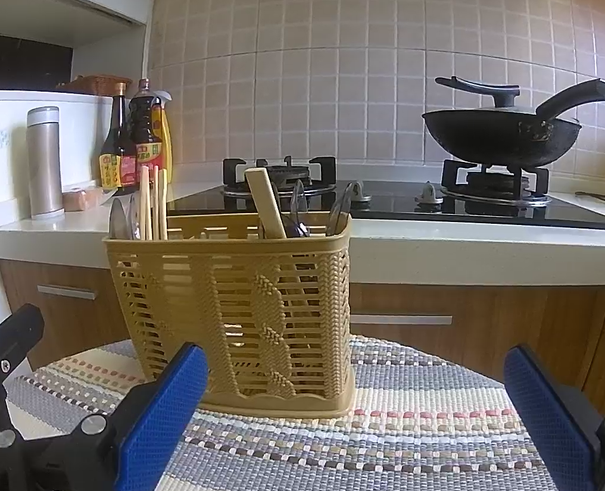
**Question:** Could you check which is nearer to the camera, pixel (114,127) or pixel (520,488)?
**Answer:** pixel (520,488)

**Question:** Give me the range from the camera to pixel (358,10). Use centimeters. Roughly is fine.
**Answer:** 83 centimetres

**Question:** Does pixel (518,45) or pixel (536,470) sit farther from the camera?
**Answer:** pixel (518,45)

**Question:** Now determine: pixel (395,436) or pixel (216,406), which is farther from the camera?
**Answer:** pixel (216,406)

